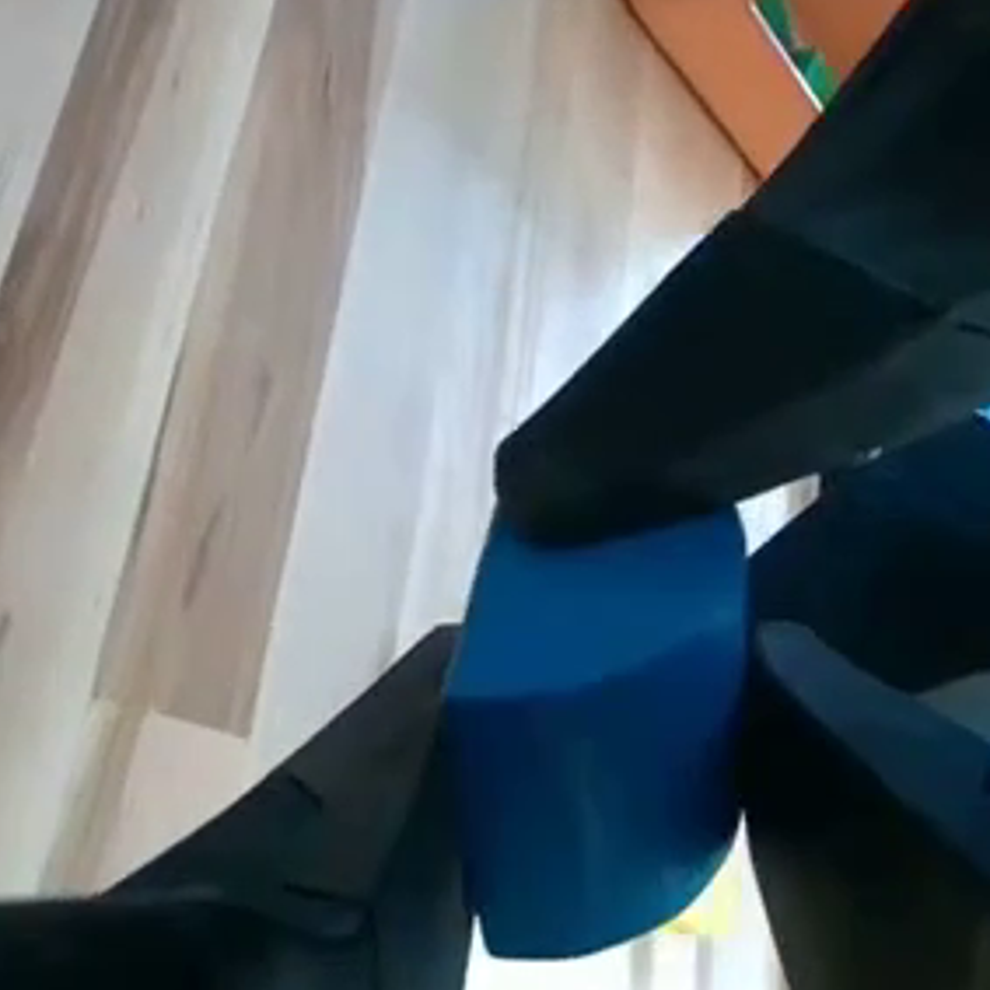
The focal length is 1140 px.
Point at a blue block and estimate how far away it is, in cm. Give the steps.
Position in the image: (596, 687)
Edges: (594, 547), (594, 949)
Apparent span = 949 - 547 = 402 px
Actual span: about 3.2 cm
Depth = focal length * actual span / apparent span = 1140 * 3.2 / 402 = 9.1 cm
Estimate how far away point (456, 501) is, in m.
0.336
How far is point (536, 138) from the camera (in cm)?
39.4
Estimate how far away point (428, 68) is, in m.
0.352
